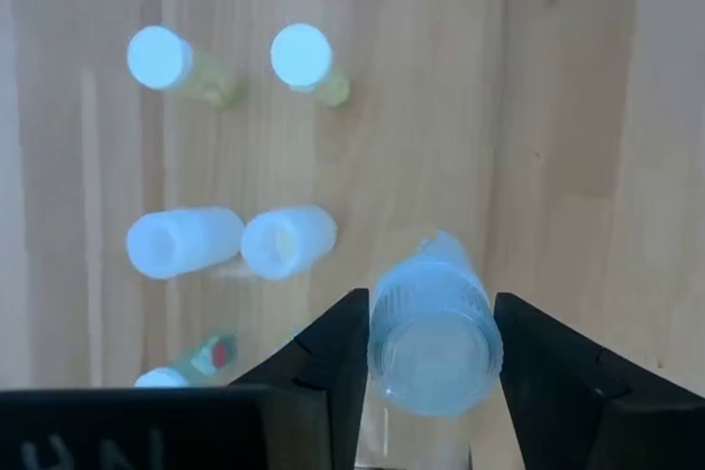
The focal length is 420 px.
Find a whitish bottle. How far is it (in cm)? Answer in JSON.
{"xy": [434, 342], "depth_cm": 9.5}
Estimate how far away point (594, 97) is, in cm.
27.3
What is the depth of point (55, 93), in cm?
29.9
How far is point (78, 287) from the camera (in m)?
0.32
